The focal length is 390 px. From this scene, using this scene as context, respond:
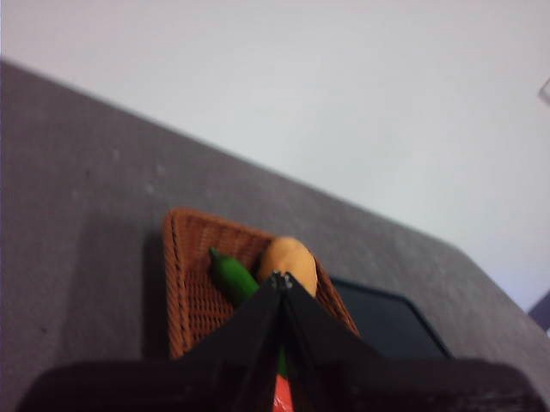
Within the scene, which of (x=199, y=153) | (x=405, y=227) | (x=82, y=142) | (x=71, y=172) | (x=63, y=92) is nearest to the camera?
(x=71, y=172)

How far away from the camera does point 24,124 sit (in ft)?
1.61

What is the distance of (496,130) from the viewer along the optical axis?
1011 mm

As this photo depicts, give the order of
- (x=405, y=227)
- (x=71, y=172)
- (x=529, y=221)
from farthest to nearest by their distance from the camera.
(x=529, y=221) > (x=405, y=227) > (x=71, y=172)

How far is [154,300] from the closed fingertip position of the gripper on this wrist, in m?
0.27

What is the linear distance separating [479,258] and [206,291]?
1.15 meters

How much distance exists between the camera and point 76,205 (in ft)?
1.37

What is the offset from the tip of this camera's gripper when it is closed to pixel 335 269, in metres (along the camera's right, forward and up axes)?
(0.087, 0.492, -0.075)

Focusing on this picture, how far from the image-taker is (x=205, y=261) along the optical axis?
42.0 cm

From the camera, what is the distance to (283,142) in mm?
853

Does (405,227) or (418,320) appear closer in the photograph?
(418,320)

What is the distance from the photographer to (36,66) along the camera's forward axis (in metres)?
0.64

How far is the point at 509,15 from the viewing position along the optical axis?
2.776 ft

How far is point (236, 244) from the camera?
437mm

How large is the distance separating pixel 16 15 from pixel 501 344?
1002 mm

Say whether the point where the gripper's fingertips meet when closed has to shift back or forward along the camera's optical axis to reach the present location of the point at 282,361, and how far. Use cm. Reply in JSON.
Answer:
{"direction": "forward", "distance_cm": 19.5}

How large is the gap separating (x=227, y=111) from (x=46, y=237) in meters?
0.48

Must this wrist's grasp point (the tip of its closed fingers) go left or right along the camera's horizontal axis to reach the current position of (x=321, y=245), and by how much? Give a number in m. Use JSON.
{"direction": "right", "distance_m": 0.070}

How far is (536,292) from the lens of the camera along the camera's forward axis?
4.982ft

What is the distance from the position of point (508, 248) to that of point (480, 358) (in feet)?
2.60

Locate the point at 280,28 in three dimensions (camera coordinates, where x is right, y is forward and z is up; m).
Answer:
(-0.002, 0.722, 0.328)

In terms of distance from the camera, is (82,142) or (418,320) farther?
(418,320)

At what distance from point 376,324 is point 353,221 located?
364 millimetres

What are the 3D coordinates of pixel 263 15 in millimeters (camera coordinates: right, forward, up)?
(-32, 700, 343)

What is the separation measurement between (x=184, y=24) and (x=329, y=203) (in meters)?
0.47

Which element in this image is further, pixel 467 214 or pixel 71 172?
pixel 467 214

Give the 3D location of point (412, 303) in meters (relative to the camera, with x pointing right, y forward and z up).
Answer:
(0.218, 0.655, -0.162)
